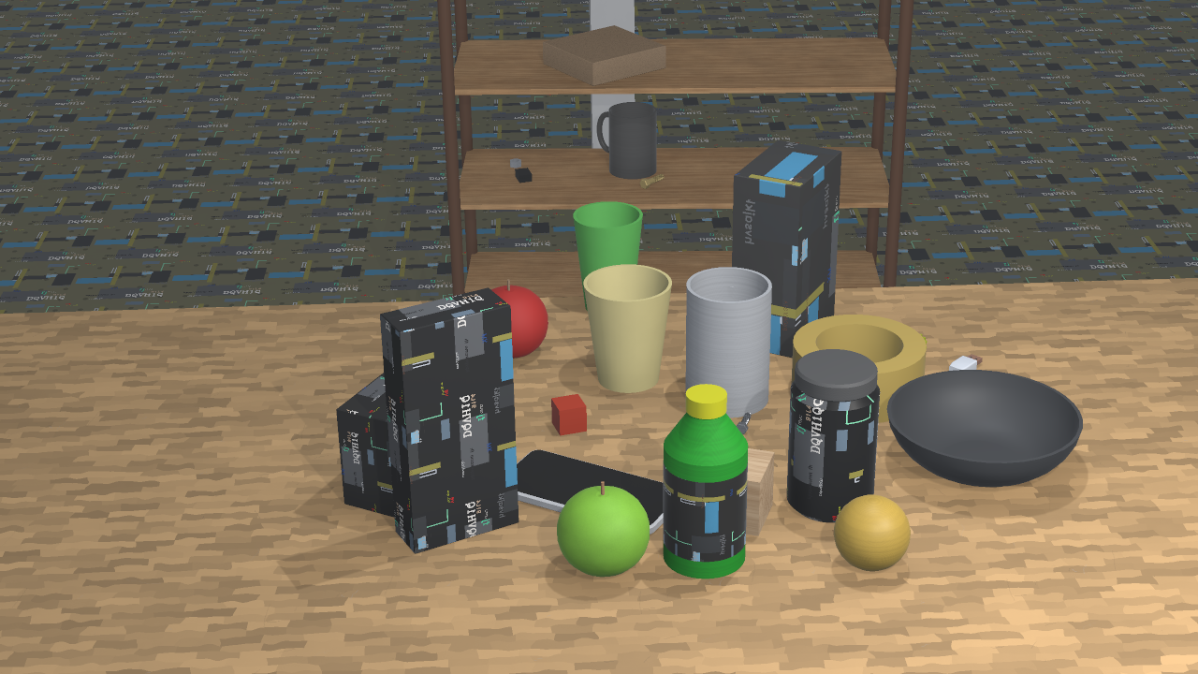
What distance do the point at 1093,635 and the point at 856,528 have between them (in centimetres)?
18.2

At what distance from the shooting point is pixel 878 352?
1680 millimetres

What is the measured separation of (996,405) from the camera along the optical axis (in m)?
1.59

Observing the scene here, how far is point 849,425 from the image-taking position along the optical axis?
142.6 cm

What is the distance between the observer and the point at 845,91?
309.3 centimetres

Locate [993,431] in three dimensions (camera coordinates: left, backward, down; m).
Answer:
(-0.331, -1.584, 0.079)

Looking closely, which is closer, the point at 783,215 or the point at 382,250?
the point at 783,215

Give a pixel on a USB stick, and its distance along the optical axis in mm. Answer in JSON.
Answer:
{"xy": [966, 362], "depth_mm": 1688}

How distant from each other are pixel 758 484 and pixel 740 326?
0.19 meters

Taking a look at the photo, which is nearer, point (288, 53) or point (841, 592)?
point (841, 592)

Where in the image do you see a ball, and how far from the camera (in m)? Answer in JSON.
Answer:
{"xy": [871, 533], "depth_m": 1.377}

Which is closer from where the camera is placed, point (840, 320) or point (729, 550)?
point (729, 550)

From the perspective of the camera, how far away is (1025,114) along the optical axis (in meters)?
4.77

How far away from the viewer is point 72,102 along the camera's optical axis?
4949 mm

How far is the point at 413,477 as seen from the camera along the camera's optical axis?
1.41 metres

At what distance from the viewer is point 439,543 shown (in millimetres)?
1446

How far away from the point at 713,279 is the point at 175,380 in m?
0.49

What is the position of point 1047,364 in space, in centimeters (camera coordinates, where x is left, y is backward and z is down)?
(-40.6, -170.5, 2.5)

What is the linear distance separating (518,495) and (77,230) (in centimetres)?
291.8
